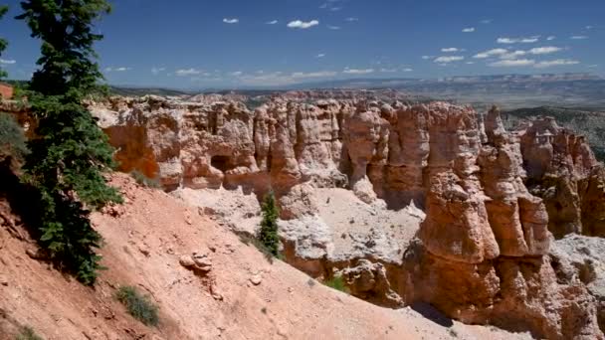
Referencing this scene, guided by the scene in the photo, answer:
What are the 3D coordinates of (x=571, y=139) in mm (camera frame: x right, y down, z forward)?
(22804, -2571, 43656)

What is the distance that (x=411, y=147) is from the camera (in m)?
40.6

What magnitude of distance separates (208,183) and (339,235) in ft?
30.1

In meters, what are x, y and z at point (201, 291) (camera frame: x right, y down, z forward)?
(-2.75, 3.32, 14.02)

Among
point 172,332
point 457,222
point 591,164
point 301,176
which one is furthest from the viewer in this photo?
point 591,164

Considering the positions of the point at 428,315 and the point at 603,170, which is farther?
the point at 603,170

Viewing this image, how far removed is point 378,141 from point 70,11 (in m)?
32.2

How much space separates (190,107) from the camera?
107 feet

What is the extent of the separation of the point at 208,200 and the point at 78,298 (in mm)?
22609

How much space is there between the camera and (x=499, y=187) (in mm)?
20156

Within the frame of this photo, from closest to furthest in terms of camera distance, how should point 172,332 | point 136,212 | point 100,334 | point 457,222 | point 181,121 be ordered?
point 100,334
point 172,332
point 136,212
point 457,222
point 181,121

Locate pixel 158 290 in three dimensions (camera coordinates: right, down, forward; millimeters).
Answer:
(-3579, 3010, 12828)

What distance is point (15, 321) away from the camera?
838cm

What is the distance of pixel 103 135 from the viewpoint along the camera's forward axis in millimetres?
10586

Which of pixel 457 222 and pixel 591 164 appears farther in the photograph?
pixel 591 164

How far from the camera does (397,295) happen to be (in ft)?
90.5

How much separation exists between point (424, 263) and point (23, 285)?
602 inches

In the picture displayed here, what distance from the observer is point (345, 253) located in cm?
3150

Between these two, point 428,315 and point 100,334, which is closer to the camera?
point 100,334

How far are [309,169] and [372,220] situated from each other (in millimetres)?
5896

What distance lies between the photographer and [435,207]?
20.2 m

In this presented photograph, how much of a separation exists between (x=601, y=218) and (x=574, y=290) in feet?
80.1

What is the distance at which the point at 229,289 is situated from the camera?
48.0ft
